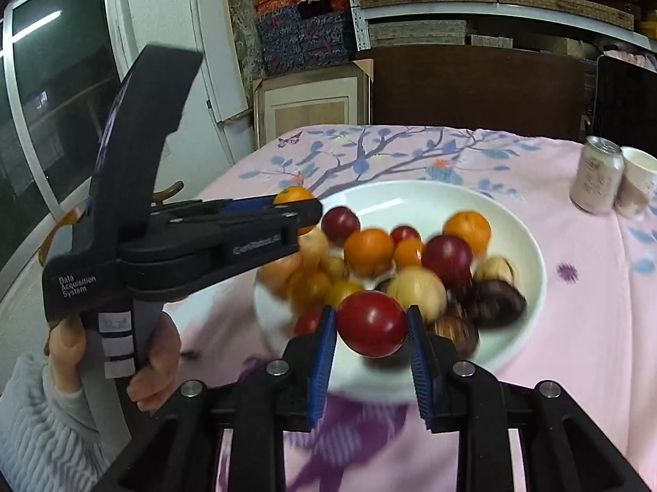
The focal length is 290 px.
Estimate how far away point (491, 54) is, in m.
0.818
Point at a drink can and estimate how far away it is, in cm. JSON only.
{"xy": [596, 183], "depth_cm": 27.7}
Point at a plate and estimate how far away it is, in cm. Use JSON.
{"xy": [423, 204], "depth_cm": 33.3}
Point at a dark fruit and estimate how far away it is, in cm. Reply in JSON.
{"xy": [447, 255], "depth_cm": 19.9}
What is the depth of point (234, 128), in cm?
130.8
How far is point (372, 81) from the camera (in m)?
1.050
